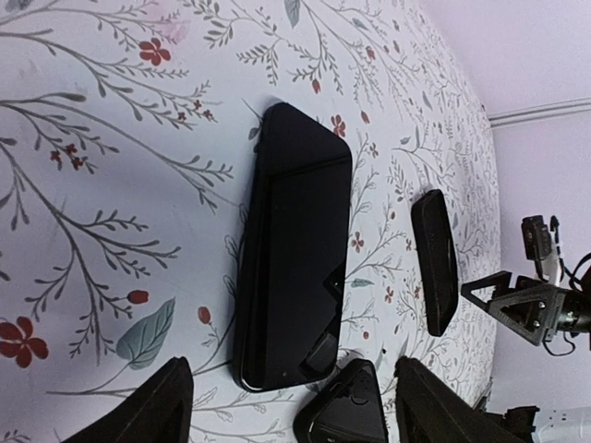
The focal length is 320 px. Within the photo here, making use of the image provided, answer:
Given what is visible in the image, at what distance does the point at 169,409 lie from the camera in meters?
0.07

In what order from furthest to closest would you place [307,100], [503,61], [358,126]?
1. [503,61]
2. [358,126]
3. [307,100]

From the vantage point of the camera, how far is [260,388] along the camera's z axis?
13.2 centimetres

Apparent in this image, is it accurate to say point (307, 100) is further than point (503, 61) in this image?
No

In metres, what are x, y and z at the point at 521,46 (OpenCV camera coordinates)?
(0.472, -0.352, 0.464)

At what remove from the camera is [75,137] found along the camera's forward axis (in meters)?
0.09

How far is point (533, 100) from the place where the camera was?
0.64 meters

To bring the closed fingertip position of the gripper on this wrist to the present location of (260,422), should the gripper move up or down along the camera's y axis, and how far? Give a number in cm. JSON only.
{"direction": "down", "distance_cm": 5.7}

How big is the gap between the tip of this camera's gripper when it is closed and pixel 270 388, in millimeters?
53

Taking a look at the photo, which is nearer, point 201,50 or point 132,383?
point 132,383

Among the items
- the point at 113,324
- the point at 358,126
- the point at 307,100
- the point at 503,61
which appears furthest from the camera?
the point at 503,61

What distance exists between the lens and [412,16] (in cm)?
36.3

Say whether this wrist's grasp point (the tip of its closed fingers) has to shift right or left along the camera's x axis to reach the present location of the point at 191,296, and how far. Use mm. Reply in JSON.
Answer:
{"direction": "left", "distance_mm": 43}

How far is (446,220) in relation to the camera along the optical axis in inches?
12.44

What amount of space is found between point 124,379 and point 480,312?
1.923 ft

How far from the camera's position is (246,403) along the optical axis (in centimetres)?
13.7

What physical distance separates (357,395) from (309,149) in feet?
0.53

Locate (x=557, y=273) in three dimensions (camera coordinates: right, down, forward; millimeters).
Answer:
(319, 68, 283)

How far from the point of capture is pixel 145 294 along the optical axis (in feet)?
0.36

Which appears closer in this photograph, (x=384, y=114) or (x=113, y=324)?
(x=113, y=324)

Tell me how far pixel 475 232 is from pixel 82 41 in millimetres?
547

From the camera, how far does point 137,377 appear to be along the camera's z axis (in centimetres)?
10.2

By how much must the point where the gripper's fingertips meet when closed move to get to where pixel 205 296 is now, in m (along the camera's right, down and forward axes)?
(-0.038, -0.018, 0.035)

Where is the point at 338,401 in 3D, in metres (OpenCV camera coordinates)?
(0.028, 0.114, 0.170)

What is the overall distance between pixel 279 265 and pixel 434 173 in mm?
260

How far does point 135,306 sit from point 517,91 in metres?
0.89

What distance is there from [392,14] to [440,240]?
0.27m
